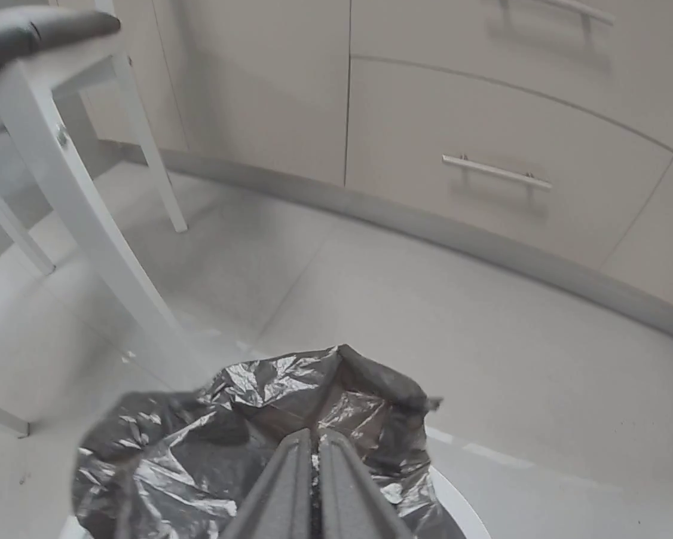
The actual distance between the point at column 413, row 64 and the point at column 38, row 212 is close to 38.9 inches.
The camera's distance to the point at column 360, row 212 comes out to 25.2 inches.
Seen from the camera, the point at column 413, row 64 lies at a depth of 13.8 inches.
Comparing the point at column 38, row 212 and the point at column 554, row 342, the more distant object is the point at column 38, row 212.
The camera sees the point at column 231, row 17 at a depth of 14.9 inches.
